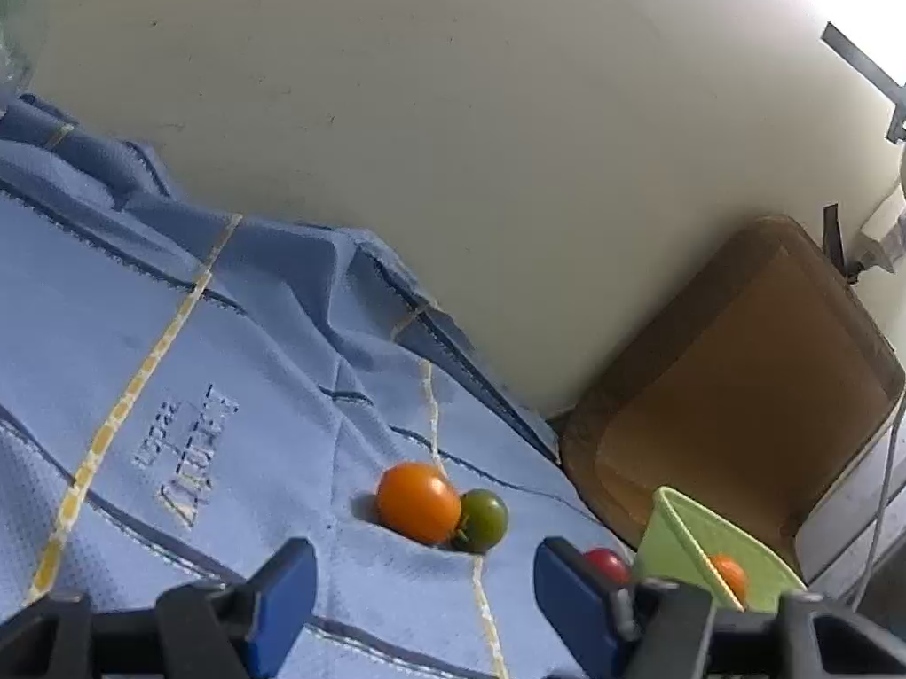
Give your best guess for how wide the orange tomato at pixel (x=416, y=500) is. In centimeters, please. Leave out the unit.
3.4
